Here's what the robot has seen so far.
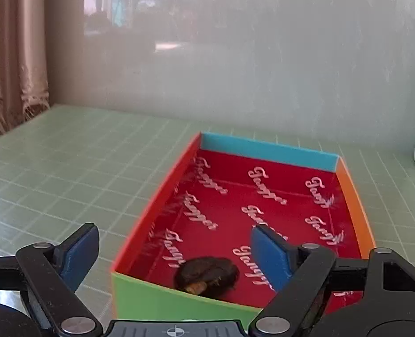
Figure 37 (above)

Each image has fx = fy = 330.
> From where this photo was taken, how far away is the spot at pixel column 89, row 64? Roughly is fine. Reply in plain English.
The spot at pixel column 89, row 64 sits about 626 mm away.
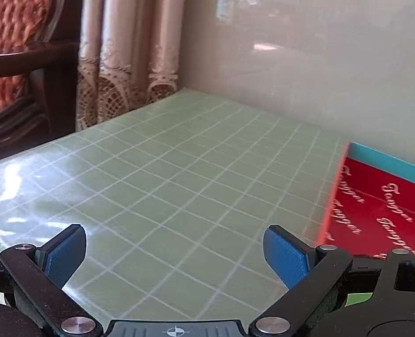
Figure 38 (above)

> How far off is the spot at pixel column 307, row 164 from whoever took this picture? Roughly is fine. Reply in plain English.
The camera is 437 mm from the spot at pixel column 307, row 164.
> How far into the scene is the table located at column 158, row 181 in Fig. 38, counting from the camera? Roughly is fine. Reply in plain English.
Roughly 343 mm.
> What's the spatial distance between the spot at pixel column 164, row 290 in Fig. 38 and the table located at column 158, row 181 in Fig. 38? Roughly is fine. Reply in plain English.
approx 146 mm
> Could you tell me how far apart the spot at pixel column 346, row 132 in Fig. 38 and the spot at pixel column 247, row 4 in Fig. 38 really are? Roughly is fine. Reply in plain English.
roughly 319 mm
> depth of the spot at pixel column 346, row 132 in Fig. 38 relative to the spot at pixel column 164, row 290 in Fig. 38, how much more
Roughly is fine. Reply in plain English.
By about 381 mm.
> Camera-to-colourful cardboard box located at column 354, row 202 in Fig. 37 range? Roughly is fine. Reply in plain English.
Its depth is about 281 mm.
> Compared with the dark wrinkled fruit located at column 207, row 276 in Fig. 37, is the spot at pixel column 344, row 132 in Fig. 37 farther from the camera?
yep
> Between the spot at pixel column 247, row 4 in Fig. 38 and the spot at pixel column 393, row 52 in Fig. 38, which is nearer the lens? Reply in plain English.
Pretty sure it's the spot at pixel column 393, row 52 in Fig. 38.
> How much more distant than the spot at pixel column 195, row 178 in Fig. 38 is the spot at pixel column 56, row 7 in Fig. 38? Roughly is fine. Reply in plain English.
Roughly 279 mm.
